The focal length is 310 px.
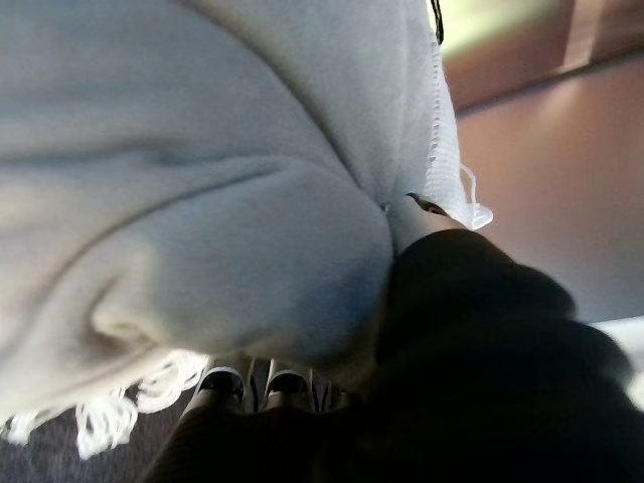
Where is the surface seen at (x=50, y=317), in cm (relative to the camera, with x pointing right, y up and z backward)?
(-5.4, -1.4, -6.2)

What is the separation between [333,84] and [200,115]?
0.106 feet

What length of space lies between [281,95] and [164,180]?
0.106 ft

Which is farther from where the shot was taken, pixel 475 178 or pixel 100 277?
pixel 475 178

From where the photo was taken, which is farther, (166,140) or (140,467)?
(140,467)

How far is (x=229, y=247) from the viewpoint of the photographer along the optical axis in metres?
0.06

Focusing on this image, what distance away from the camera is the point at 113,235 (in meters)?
0.06

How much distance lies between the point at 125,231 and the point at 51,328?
2.5cm

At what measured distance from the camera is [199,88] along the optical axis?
6.4 centimetres

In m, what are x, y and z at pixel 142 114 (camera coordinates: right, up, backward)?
(-0.035, 0.026, -0.061)

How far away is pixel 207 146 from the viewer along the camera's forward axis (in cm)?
6.5

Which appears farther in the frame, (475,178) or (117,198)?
(475,178)

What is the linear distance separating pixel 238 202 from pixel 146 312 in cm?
2.8

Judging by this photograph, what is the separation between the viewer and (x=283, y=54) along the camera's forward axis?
6.8 centimetres

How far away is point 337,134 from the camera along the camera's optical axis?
0.256 ft

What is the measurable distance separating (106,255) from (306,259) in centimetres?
3.9

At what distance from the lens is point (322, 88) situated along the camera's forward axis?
7.4cm

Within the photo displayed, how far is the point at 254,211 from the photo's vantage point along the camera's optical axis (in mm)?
64

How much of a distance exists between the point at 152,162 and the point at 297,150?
0.03m

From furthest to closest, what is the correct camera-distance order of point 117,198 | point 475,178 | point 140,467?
point 475,178
point 140,467
point 117,198

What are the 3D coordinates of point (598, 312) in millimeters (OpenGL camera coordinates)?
(663, -157, -731)

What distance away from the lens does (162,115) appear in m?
0.06

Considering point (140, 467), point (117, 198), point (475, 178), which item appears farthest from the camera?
point (475, 178)
